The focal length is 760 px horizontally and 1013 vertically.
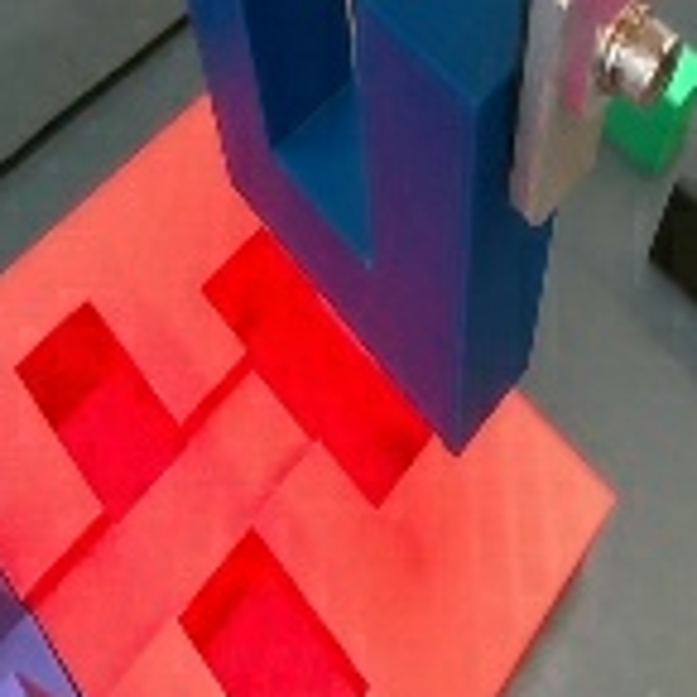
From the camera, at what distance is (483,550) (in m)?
0.274

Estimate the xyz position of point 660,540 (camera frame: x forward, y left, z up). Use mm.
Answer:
(325, -137, -64)

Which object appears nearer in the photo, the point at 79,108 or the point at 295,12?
the point at 295,12

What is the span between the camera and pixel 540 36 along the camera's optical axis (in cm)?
11.7

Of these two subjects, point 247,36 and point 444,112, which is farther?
point 247,36

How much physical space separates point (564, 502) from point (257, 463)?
0.118 metres

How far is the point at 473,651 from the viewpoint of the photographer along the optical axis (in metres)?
0.262

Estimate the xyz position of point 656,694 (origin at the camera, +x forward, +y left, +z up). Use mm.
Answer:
(302, -125, -105)

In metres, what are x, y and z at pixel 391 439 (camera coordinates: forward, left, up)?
(0.299, -0.018, -0.026)

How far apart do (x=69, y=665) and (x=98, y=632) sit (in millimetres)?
12

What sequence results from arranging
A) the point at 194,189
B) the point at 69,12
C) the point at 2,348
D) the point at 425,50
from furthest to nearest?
the point at 69,12, the point at 194,189, the point at 2,348, the point at 425,50

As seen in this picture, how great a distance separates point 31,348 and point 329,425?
0.121m

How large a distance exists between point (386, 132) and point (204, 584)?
0.176 metres

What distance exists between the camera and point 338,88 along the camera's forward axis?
0.220m

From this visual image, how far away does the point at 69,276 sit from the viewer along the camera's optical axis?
32.6 cm

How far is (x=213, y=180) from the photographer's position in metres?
0.341

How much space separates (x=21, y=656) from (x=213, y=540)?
0.069 m

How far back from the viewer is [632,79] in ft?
0.375

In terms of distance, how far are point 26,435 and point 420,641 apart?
0.159 meters

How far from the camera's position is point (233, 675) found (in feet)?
0.995

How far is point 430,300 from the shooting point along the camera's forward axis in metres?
0.175

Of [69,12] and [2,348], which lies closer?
[2,348]

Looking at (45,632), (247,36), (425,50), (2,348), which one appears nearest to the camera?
(425,50)
